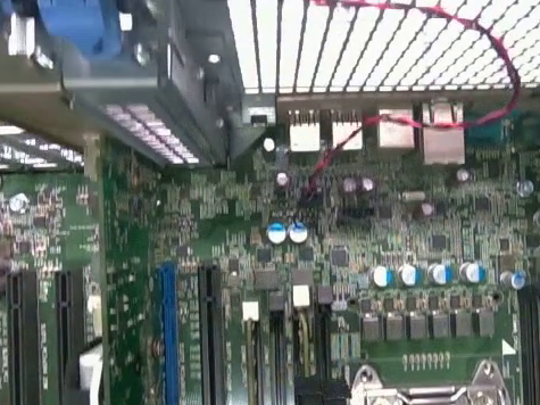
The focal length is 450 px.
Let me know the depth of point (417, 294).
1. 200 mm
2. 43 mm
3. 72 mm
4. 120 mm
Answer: 1.
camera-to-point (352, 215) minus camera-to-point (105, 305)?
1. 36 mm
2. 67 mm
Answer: 2.
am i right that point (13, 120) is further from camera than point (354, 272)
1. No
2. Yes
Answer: 1.
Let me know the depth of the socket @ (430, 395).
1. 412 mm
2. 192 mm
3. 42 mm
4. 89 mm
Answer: 2.
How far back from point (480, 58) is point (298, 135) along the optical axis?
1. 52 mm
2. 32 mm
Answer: 1.
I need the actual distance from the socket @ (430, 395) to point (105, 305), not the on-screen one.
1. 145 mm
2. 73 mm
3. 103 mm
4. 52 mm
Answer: 1.
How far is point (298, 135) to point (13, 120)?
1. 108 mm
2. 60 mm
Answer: 1.
